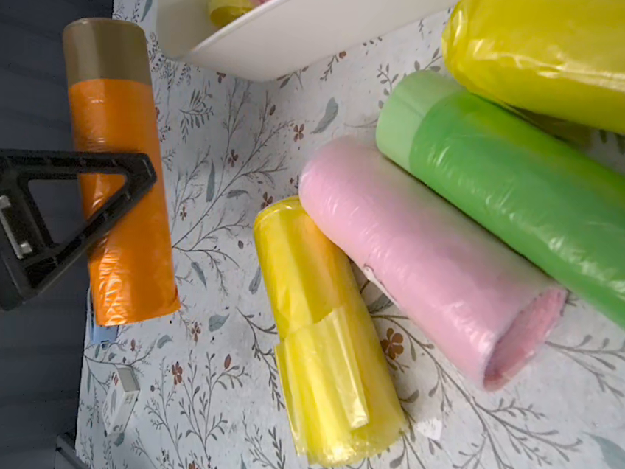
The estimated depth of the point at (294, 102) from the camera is 0.356 metres.
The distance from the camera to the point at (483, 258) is 0.189 metres.
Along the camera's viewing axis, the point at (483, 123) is 0.198 metres out.
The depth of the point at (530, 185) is 0.177 metres.
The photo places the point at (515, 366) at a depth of 0.204 metres.
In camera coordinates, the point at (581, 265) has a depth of 0.162 metres.
